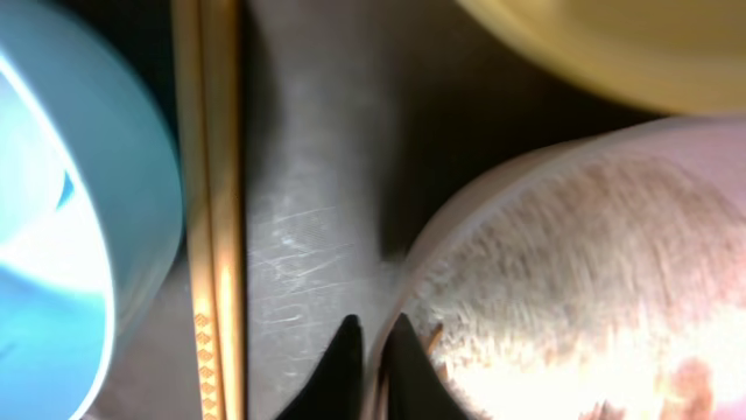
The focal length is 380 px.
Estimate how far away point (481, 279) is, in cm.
10.8
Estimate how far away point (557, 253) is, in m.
0.105
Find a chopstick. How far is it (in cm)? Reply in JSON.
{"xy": [205, 18], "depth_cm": 9.1}
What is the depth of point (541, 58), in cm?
9.2
